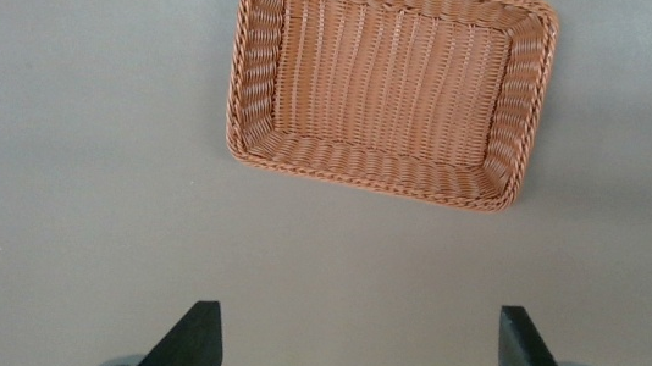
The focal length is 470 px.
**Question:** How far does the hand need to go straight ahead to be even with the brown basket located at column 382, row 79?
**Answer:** Around 16.8 in.

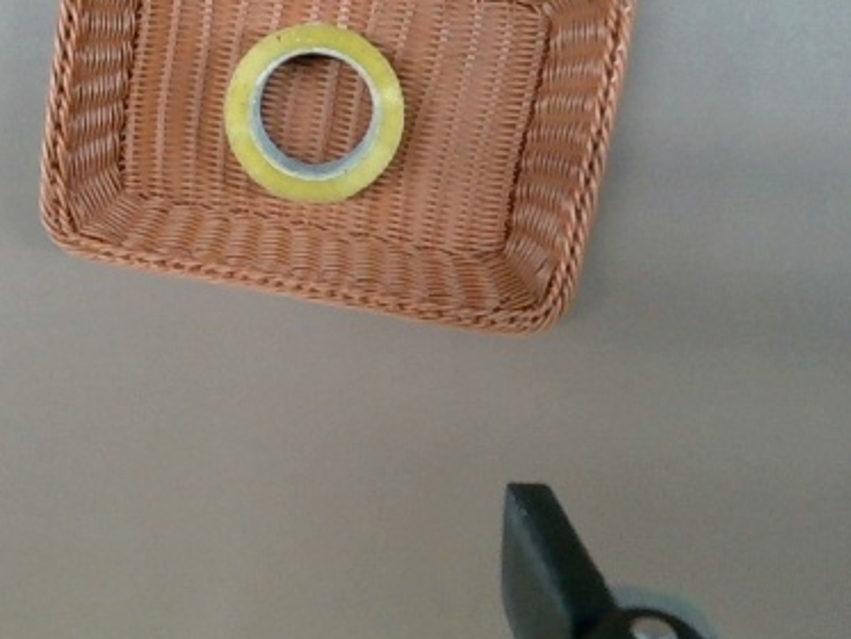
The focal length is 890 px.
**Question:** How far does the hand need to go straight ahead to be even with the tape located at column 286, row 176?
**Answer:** Around 16.8 in.

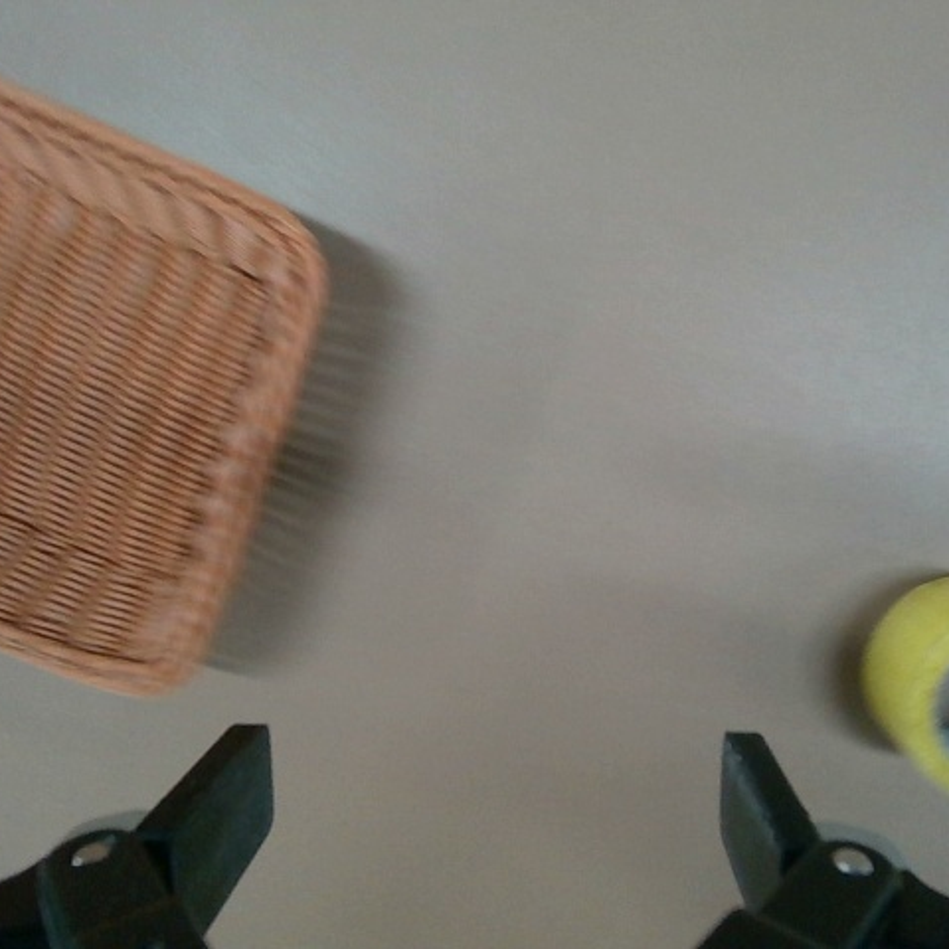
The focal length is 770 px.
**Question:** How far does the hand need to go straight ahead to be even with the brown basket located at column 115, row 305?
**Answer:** Around 9.3 in.

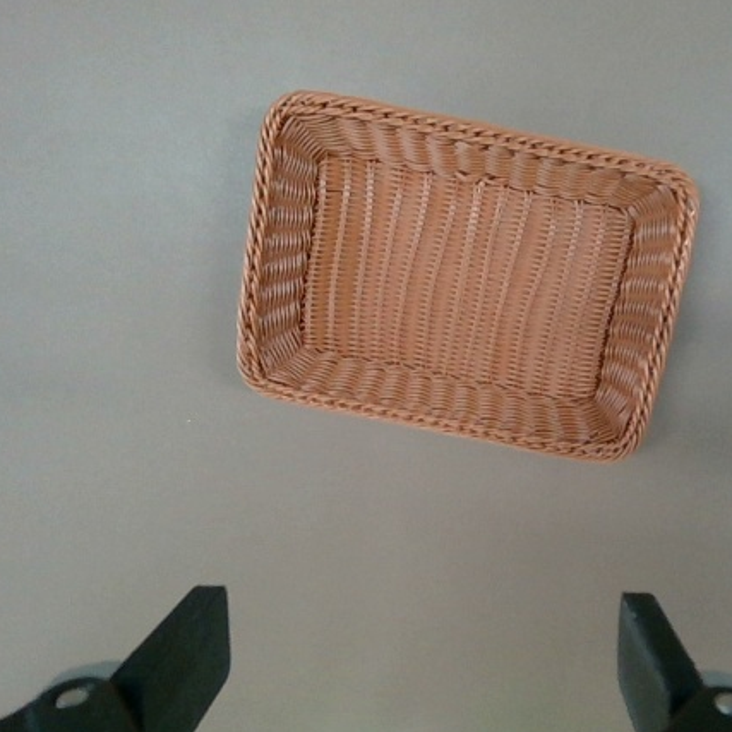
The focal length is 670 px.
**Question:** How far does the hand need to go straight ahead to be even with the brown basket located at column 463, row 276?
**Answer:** Around 17.0 in.

